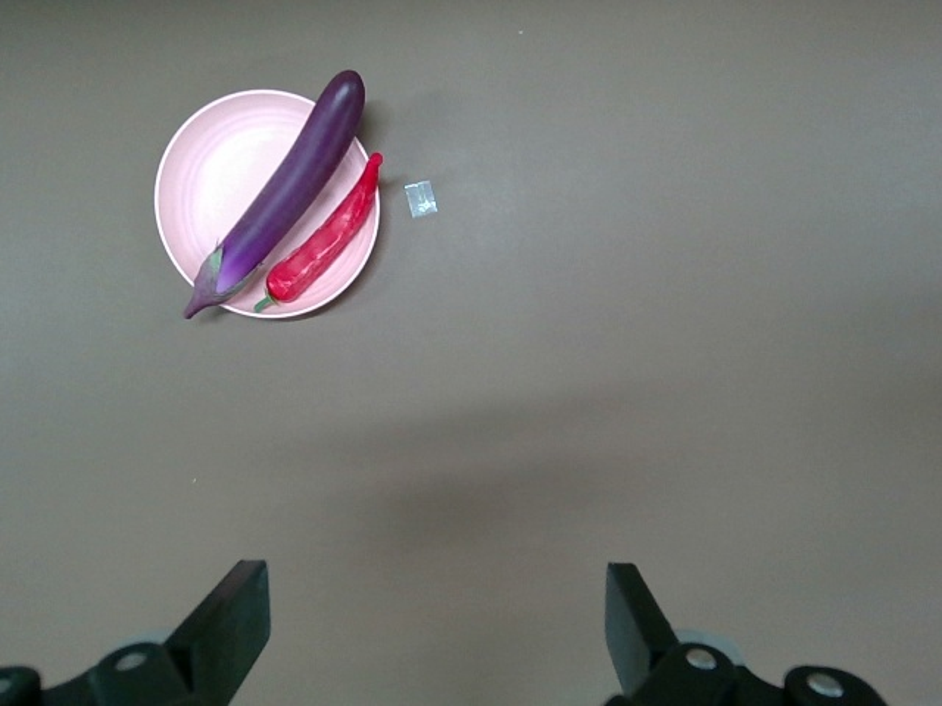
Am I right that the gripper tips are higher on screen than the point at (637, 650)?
yes

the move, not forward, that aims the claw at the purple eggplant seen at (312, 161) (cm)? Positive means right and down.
(-12.3, -19.8)

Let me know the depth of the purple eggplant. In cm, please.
46.5

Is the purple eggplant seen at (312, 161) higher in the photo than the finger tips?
yes

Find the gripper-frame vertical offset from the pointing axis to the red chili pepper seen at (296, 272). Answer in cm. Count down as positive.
-10.9

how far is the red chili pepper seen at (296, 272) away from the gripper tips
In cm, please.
39.7

